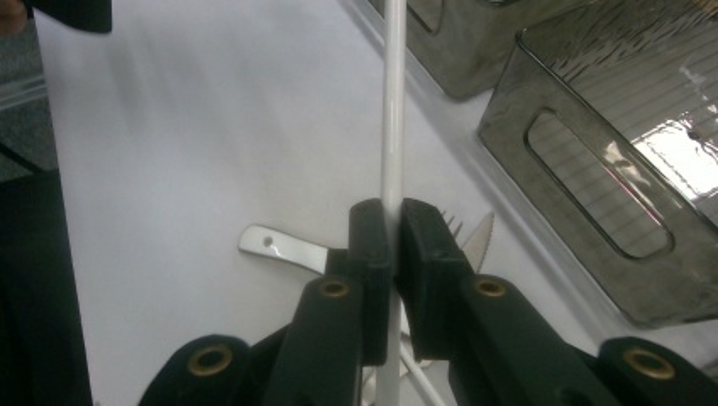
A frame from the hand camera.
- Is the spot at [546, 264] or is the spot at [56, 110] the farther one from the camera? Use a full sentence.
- Of the pair the spot at [546, 264] and the spot at [56, 110], the one farther out is the spot at [56, 110].
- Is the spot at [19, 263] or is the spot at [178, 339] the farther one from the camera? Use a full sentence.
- Of the pair the spot at [19, 263] and the spot at [178, 339], the one farther out is the spot at [19, 263].
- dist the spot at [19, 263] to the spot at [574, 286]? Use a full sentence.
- The Euclidean distance from the spot at [19, 263] to the spot at [574, 286] measures 35.1 cm.
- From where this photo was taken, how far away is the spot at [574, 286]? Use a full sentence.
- The spot at [574, 286] sits 20.3 cm from the camera.
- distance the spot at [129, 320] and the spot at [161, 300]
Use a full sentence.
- The Euclidean distance from the spot at [129, 320] to the spot at [161, 300] measures 1.8 cm.
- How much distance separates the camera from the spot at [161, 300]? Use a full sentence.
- The spot at [161, 300] has a depth from the camera of 19.5 cm.
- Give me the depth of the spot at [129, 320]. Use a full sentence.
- Measured from the camera, the spot at [129, 320] is 19.0 cm away.
